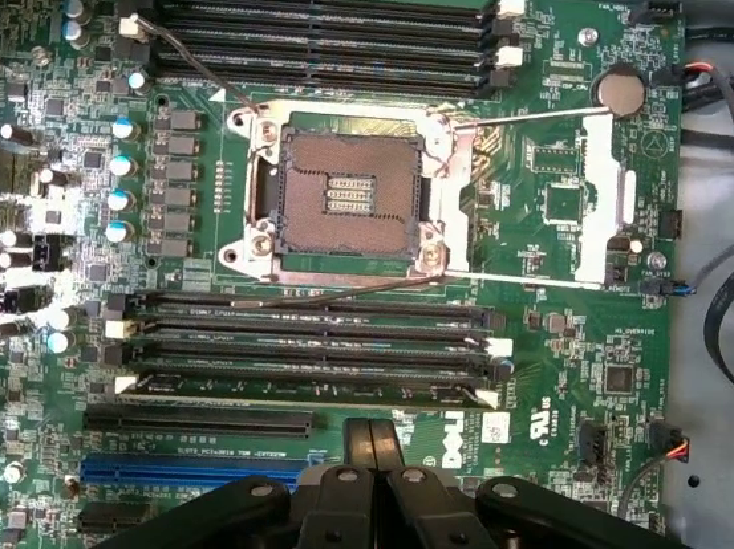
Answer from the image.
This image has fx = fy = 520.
The distance between the lens and the motherboard is 224mm.
The distance between the lens and the CPU socket is 218mm.
For the CPU socket, the width is 57mm.
